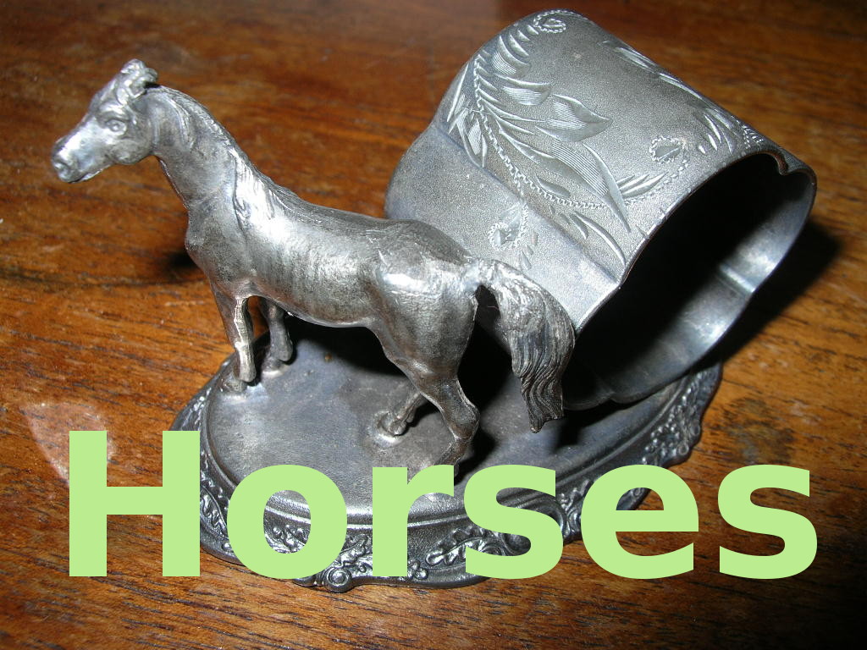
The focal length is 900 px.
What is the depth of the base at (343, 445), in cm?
14.5
